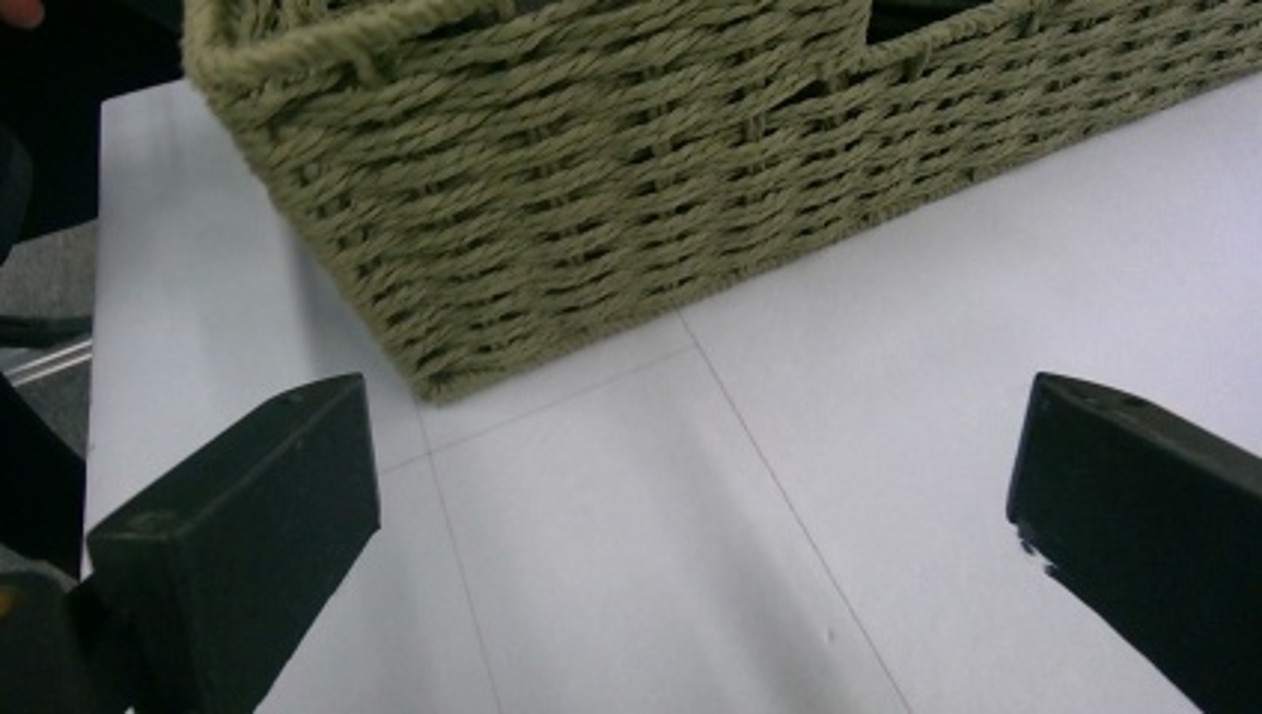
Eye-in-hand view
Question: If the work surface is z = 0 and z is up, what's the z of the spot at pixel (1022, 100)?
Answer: 1.4 inches

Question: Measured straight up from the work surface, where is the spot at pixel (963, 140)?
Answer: 1.0 inches

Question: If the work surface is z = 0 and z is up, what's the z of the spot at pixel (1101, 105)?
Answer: 0.7 inches

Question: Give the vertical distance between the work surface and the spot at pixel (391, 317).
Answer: 1.8 inches

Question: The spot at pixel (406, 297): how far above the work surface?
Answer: 2.0 inches

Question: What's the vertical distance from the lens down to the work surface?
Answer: 7.1 inches

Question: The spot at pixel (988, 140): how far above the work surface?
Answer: 0.9 inches

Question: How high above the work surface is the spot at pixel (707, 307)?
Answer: 0.0 inches

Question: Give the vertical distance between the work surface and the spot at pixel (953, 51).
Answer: 2.5 inches

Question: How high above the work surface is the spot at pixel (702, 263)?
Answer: 0.9 inches

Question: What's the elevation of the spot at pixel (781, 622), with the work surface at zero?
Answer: 0.0 inches

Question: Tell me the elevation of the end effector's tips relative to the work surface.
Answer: 3.2 inches

